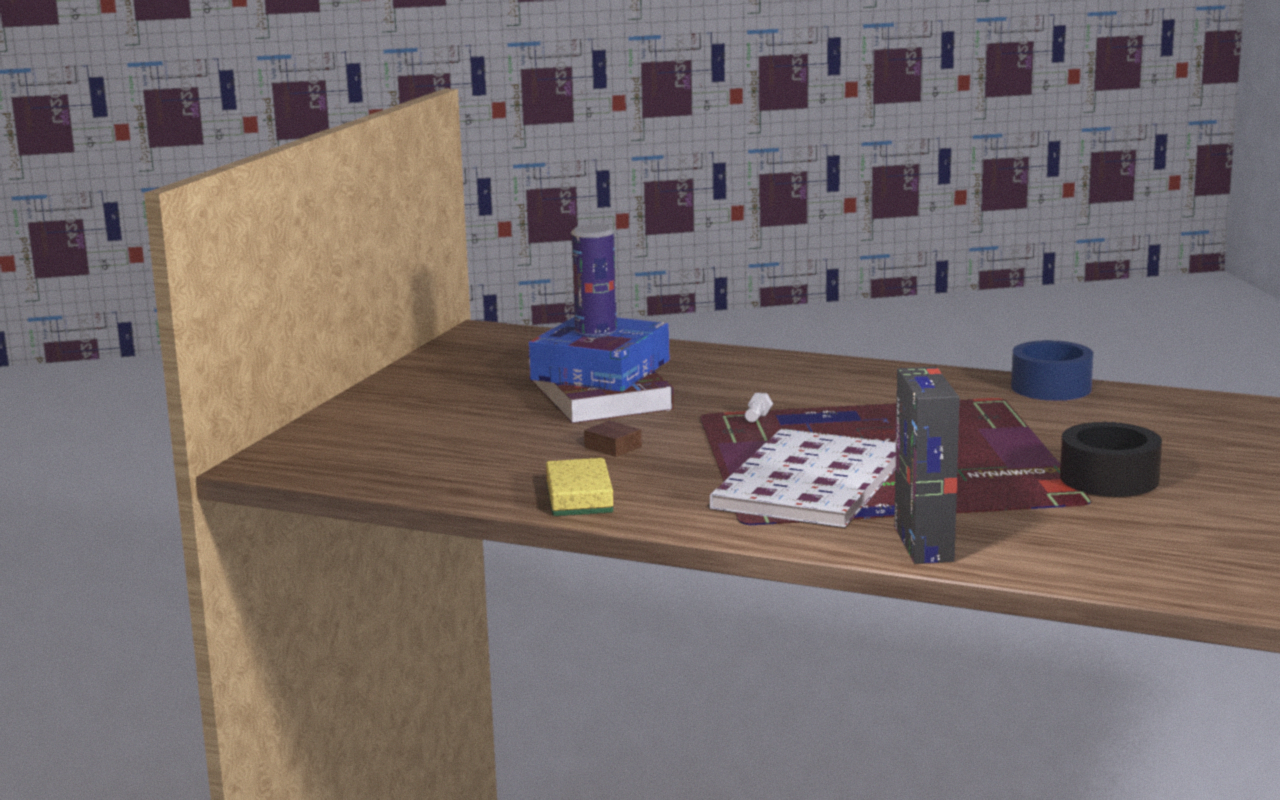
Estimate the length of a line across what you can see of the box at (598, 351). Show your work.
Physical span ≈ 18.4 cm
Edges: (529, 344), (668, 359)
Span in pixels = √((668 - 529)² + (359 - 344)²) = 140 px
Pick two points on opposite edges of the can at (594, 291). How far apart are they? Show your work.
Physical span ≈ 14.0 cm
Edges: (592, 224), (596, 336)
Span in pixels = √((596 - 592)² + (336 - 224)²) = 112 px
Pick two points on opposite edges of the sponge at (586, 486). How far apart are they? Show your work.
Physical span ≈ 6.7 cm
Edges: (548, 489), (610, 485)
Span in pixels = √((610 - 548)² + (489 - 485)²) = 62 px
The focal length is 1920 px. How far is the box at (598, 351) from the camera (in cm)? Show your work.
Distance from the camera = focal length × physical span / span in pixels = 1920 × 18.4 / 140 = 252.3 cm
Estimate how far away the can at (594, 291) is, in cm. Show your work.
Distance from the camera = focal length × physical span / span in pixels = 1920 × 14.0 / 112 = 240.0 cm
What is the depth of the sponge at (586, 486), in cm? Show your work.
Distance from the camera = focal length × physical span / span in pixels = 1920 × 6.7 / 62 = 207.5 cm
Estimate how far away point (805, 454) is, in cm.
216.0
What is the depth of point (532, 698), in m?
3.466
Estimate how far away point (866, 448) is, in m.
2.174
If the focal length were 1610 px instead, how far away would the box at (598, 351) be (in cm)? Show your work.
Distance from the camera = focal length × physical span / span in pixels = 1610 × 18.4 / 140 = 211.6 cm
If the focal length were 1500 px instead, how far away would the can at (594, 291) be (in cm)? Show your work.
Distance from the camera = focal length × physical span / span in pixels = 1500 × 14.0 / 112 = 187.5 cm
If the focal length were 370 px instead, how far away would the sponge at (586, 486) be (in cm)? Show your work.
Distance from the camera = focal length × physical span / span in pixels = 370 × 6.7 / 62 = 40.0 cm
